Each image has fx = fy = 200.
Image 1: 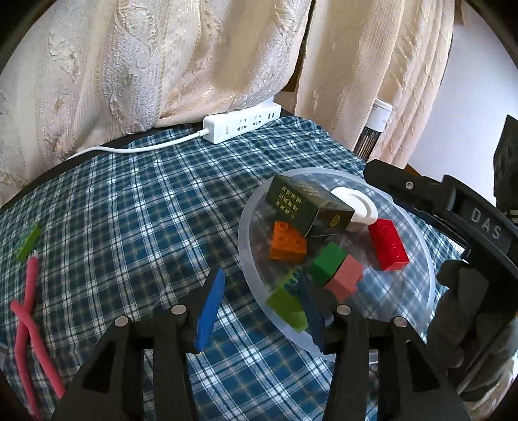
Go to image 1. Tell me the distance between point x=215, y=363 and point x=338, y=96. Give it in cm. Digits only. 58.4
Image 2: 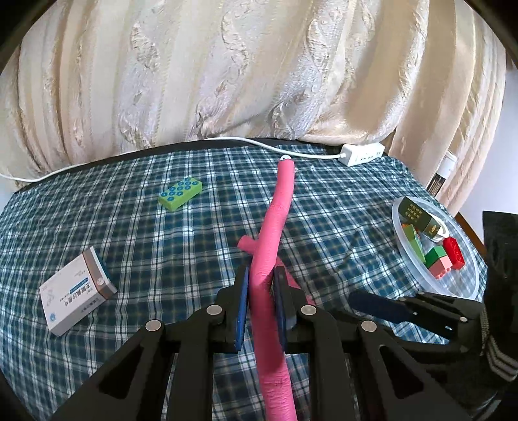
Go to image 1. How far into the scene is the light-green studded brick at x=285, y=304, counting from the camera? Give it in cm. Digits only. 11.5
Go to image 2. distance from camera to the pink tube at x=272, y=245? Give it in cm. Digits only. 12.9
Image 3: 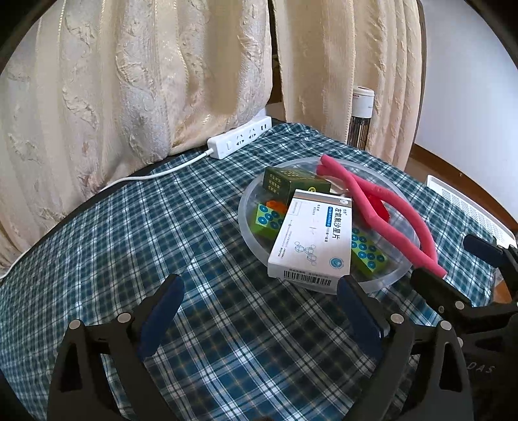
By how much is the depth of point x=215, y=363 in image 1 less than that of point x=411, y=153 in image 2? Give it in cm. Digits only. 38.5
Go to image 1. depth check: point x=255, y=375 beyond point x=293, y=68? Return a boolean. False
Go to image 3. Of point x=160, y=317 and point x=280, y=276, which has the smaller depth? point x=160, y=317
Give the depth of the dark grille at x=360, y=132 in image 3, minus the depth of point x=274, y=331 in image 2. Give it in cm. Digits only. 49.2
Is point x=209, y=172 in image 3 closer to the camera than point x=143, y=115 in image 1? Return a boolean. False
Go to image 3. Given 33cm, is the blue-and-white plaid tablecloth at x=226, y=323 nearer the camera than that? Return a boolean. True
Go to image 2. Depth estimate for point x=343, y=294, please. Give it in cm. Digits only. 18.8
